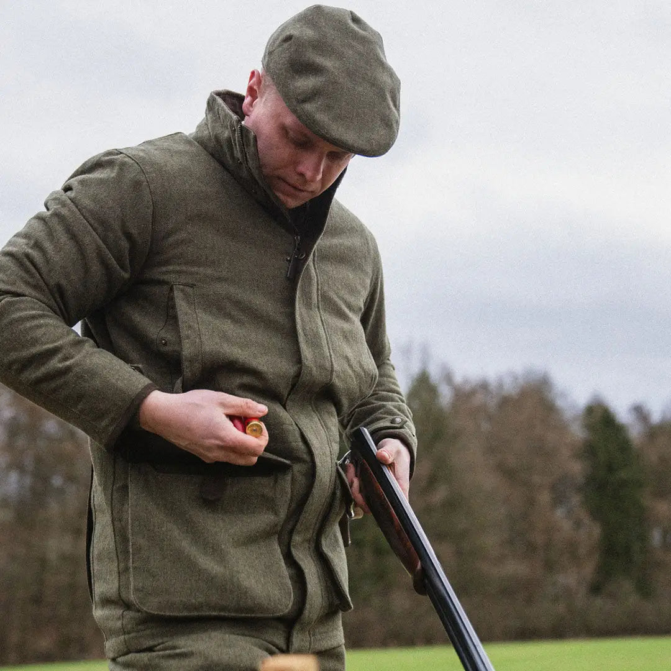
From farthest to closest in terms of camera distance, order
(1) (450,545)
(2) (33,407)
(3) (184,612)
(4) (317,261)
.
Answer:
(1) (450,545), (2) (33,407), (4) (317,261), (3) (184,612)

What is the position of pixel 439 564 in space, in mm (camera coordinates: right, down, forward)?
(262, 577, 2658)

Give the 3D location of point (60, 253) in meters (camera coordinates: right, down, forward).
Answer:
(-0.65, -0.19, 2.49)

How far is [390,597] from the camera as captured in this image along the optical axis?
36.4 meters

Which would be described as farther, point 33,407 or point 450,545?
point 450,545

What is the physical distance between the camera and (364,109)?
2.67 m

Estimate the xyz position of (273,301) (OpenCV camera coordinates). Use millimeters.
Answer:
(-164, -89, 2766)

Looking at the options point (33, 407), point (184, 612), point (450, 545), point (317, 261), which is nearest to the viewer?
point (184, 612)

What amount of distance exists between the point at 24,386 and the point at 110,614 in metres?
0.59

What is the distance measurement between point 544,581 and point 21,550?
2215 cm

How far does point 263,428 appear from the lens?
2428mm

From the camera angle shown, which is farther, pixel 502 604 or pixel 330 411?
pixel 502 604

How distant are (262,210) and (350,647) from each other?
35.6 metres

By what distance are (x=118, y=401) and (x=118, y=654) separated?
63cm

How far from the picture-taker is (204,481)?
2561 millimetres

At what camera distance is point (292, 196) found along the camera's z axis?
2.79m

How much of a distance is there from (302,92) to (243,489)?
1.00 metres

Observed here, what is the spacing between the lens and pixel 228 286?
2697 millimetres

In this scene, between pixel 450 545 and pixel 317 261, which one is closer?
pixel 317 261

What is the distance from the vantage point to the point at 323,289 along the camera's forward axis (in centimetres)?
298

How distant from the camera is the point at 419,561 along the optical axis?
9.06ft

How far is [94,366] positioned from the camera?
8.03 ft

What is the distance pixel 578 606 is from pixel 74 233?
135 ft
